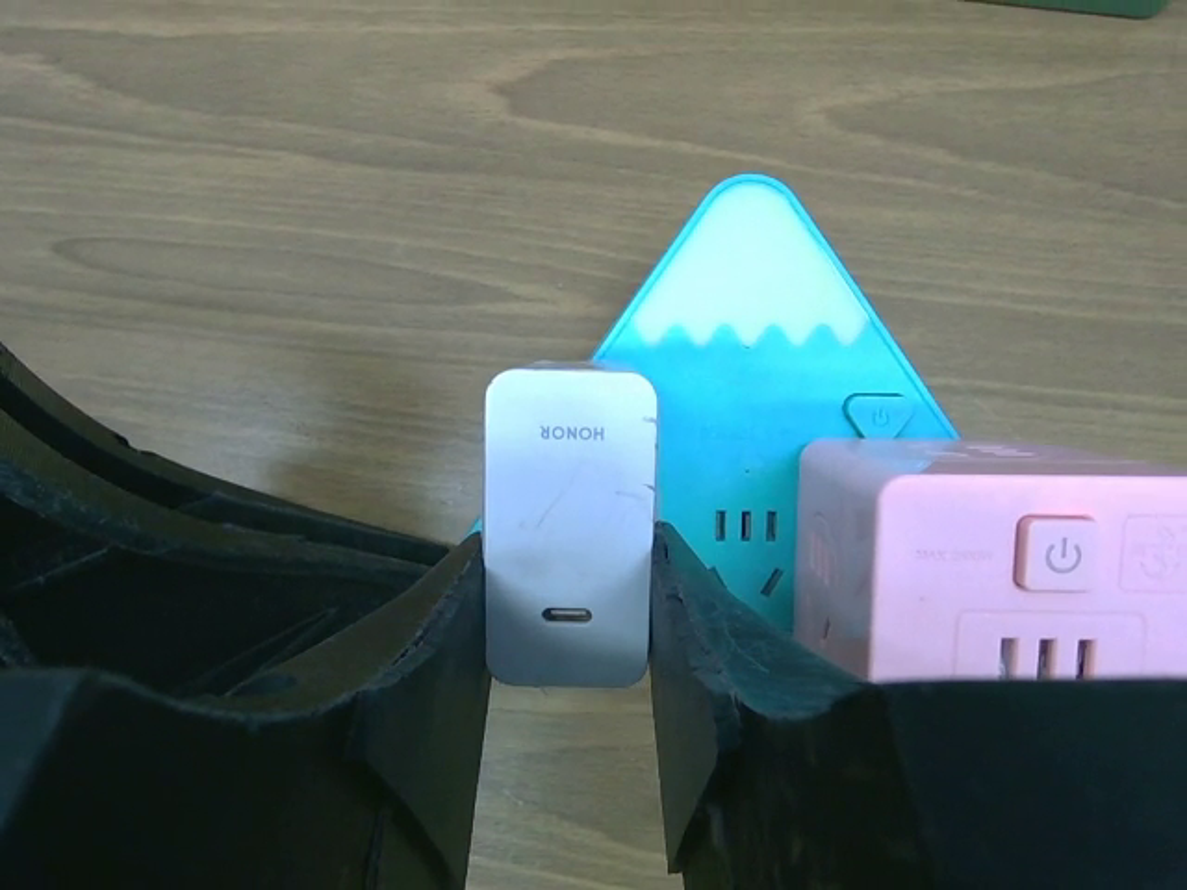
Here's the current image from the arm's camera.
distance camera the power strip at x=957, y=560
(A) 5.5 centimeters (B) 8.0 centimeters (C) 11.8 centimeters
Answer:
(C)
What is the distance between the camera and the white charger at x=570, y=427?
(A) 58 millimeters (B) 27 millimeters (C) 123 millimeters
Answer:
(C)
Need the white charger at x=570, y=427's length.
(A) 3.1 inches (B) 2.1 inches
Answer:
(B)
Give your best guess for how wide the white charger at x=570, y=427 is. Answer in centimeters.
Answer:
2.9 centimeters
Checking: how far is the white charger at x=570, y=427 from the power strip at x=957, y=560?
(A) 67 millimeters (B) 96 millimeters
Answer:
(A)
